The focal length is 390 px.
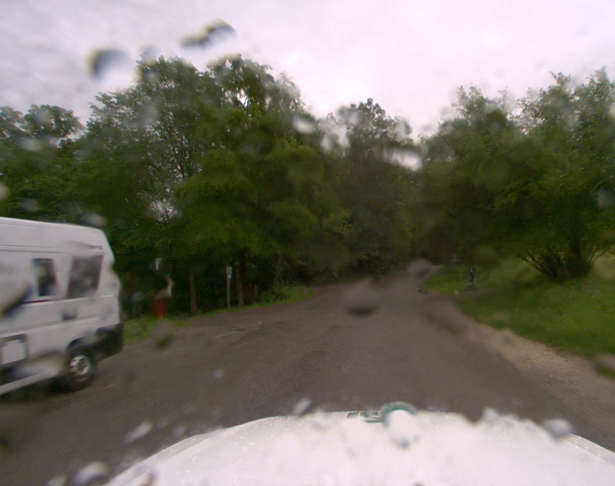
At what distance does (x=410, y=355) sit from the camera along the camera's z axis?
6313 mm

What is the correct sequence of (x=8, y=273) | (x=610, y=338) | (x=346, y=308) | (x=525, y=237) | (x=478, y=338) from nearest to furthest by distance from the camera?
(x=8, y=273)
(x=610, y=338)
(x=478, y=338)
(x=525, y=237)
(x=346, y=308)

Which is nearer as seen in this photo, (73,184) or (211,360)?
(211,360)

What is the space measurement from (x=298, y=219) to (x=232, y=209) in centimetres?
367

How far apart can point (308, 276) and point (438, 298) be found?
21.6 meters

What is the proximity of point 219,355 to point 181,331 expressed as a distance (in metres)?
5.01

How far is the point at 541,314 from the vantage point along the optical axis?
342 inches

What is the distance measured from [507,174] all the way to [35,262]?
11.0 metres

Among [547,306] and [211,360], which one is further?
[547,306]

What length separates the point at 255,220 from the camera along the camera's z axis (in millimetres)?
21623

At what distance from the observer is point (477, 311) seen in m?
11.7

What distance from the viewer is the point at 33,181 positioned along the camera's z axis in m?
25.3

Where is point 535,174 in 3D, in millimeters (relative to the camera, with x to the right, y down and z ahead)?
(6514, -1938, 10412)

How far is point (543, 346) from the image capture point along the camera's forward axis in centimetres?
726

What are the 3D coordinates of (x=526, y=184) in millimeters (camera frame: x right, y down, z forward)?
(7075, -1885, 11821)

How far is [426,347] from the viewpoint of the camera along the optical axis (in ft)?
22.4

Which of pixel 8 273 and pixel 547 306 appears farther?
pixel 547 306

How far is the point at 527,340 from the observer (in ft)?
25.5

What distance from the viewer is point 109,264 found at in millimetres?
7208

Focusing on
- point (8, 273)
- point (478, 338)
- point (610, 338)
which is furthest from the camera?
point (478, 338)

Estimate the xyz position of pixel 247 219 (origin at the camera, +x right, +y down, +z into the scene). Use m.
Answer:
(-2.98, -1.21, 21.94)

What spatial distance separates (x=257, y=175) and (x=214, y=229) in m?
3.94

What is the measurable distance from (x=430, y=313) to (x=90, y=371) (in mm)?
9020
